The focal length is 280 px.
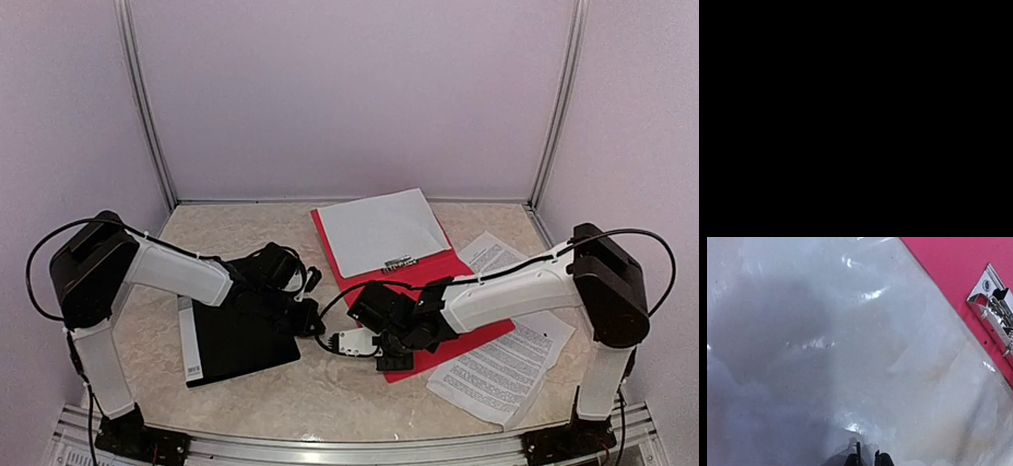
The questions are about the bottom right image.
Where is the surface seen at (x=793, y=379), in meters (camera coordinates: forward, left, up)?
(0.088, 0.021, -0.009)

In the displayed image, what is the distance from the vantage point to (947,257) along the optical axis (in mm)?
113

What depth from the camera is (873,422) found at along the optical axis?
10.3cm

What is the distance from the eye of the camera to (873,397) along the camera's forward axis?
10.2 centimetres

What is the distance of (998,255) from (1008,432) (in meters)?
0.10

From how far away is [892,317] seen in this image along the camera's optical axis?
0.337ft

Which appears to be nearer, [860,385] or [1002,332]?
[860,385]

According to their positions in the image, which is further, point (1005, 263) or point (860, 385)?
point (1005, 263)

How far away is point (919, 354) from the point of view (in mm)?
110

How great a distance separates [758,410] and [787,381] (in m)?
0.01

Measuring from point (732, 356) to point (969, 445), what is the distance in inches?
4.53

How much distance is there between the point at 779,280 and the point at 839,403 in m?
0.05

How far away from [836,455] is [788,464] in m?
0.02

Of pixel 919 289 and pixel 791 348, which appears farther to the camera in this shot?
pixel 919 289

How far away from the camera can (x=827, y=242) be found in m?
0.09

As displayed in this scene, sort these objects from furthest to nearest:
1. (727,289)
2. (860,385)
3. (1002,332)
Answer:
(1002,332)
(860,385)
(727,289)

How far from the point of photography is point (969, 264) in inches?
4.70

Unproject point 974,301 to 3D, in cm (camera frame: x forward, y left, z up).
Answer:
(11.9, -5.2, 2.2)

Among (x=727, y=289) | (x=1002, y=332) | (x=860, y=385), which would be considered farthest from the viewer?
(x=1002, y=332)

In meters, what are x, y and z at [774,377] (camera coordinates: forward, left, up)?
(0.085, 0.027, -0.008)

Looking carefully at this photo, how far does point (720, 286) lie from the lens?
0.248 feet

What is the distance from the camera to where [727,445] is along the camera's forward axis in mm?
80

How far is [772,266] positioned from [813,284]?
15 mm
